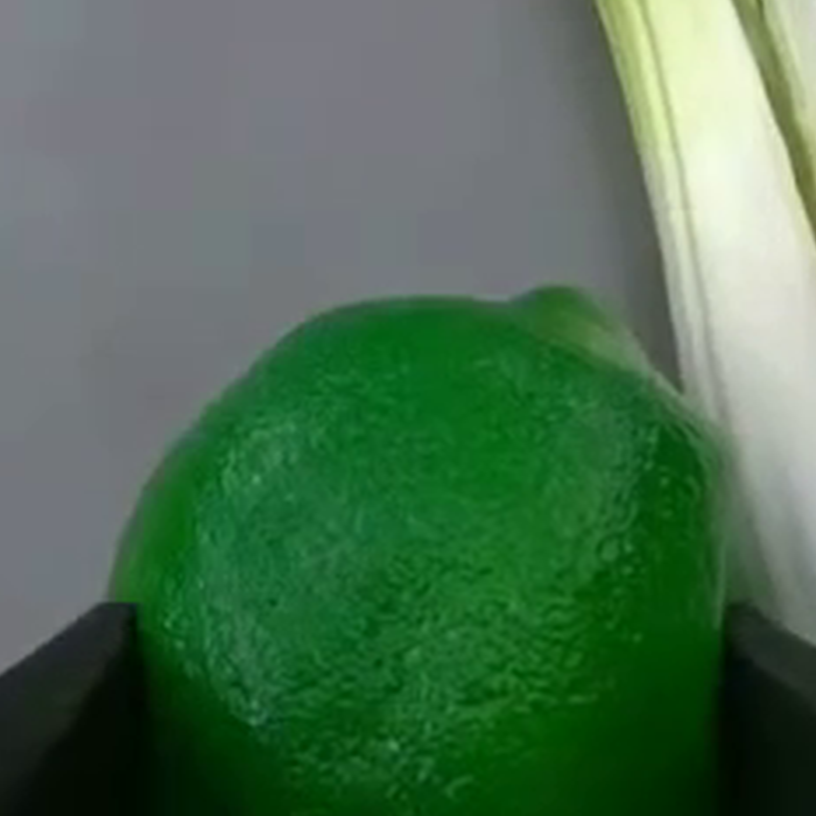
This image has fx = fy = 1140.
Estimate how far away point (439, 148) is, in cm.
18.2
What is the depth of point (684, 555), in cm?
9.7
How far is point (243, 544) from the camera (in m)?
0.10
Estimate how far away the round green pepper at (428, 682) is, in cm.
9.6
